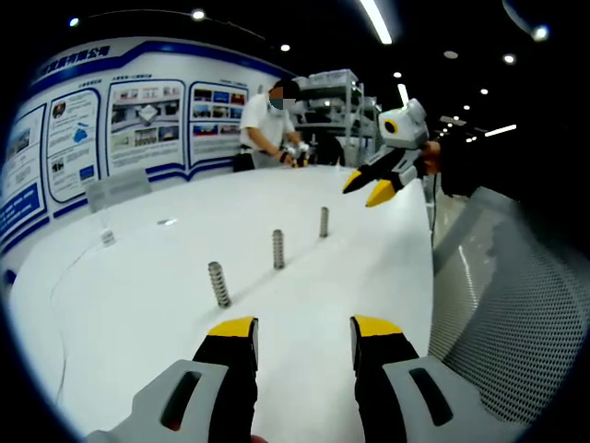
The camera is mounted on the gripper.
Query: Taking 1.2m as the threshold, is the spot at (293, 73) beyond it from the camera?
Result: Yes
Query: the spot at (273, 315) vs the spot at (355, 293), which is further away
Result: The spot at (355, 293)
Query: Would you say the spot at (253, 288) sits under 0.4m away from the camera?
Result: Yes
